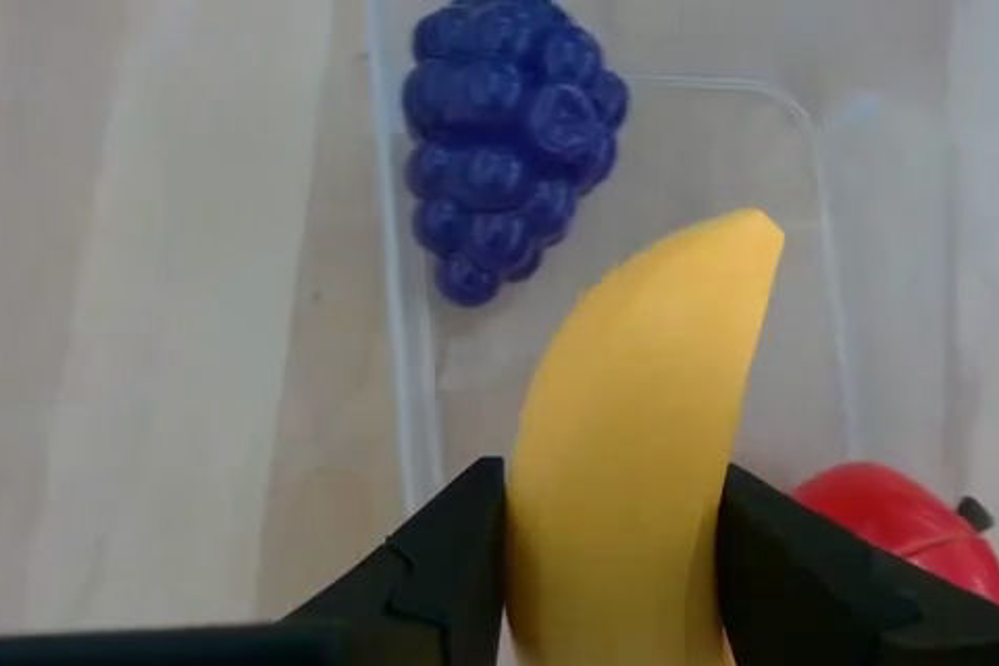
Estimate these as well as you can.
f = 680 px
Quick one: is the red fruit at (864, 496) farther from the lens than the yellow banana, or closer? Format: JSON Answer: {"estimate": "farther"}
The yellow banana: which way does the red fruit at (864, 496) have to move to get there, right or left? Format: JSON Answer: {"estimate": "left"}
